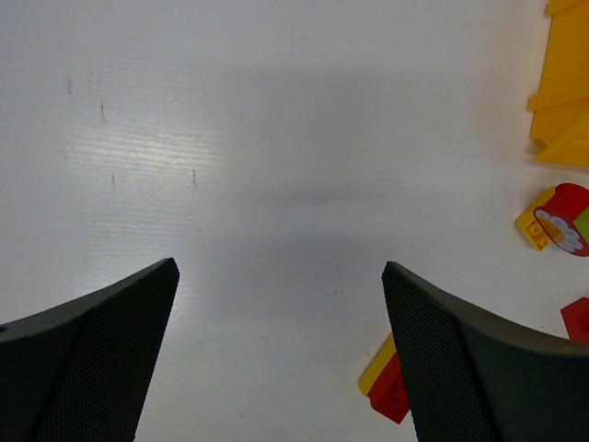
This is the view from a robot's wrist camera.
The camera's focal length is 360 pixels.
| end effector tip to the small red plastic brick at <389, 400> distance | 8.9in. |
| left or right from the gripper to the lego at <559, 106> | Right. |
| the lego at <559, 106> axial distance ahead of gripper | 8.0in. |
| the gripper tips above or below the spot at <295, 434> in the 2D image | Above. |
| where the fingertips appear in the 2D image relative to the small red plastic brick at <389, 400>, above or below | Above. |
